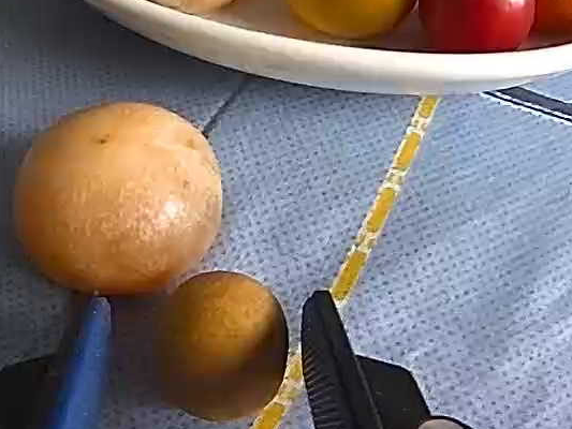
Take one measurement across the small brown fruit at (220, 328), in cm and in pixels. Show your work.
Actual size ~ 2.9 cm
Edge pixels: (220, 270), (220, 422)
Size in pixels = 422 - 270 = 152 px
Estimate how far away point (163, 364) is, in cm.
11.7
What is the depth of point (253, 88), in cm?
18.5
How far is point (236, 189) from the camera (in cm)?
16.3
